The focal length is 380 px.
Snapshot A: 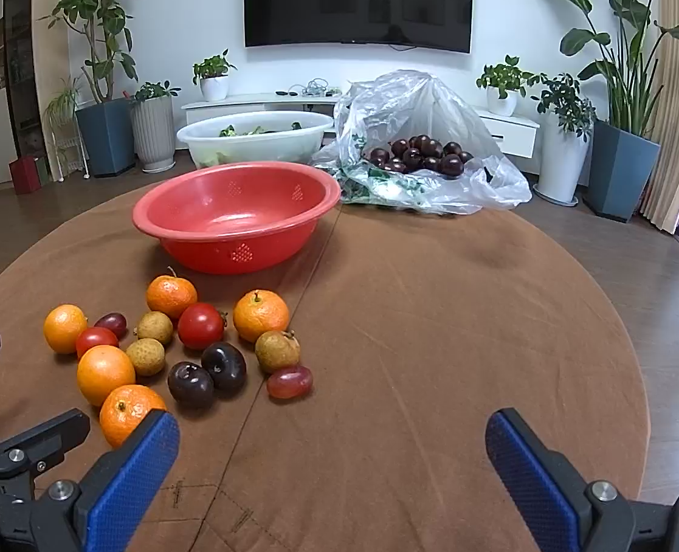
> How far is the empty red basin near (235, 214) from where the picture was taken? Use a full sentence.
The depth of the empty red basin near (235, 214) is 16.2 inches.
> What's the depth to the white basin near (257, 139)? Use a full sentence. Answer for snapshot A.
The image puts the white basin near (257, 139) at a depth of 16.9 inches.
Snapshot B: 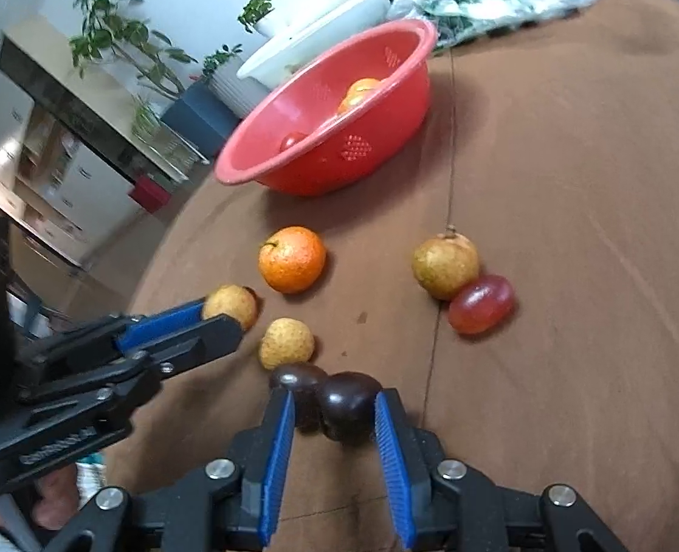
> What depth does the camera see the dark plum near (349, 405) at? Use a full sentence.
The z-distance from the camera to the dark plum near (349, 405) is 4.6 inches.
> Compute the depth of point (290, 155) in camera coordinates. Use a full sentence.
The range from the camera to point (290, 155) is 7.3 inches.
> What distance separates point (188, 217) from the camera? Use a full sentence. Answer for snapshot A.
Point (188, 217) sits 14.9 inches from the camera.
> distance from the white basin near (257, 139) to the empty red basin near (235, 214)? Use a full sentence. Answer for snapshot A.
The vector from the white basin near (257, 139) to the empty red basin near (235, 214) has a length of 4.0 inches.
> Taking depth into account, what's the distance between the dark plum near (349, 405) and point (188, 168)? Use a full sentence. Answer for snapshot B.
From the dark plum near (349, 405) to point (188, 168) it is 126.2 inches.
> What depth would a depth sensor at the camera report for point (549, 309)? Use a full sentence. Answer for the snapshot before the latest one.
Seen from the camera, point (549, 309) lies at a depth of 11.4 inches.
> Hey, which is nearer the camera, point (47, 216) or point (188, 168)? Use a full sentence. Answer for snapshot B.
Comparing point (47, 216) and point (188, 168), the smaller distance from the camera belongs to point (188, 168).
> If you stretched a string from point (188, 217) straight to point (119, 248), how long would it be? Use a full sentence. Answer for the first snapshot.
The straight-line distance between point (188, 217) and point (119, 248) is 3.5 inches.
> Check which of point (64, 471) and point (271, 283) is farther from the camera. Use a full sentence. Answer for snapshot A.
In terms of distance to the camera, between point (64, 471) and point (271, 283) the larger belongs to point (271, 283).
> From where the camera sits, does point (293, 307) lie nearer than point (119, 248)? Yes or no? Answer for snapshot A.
Yes.
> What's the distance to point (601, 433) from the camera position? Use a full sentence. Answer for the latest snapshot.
The scene depth at point (601, 433) is 3.3 inches.
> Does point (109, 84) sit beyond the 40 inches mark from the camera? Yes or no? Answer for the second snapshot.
Yes.
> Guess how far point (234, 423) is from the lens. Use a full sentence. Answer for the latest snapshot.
Point (234, 423) appears at a camera distance of 7.2 inches.
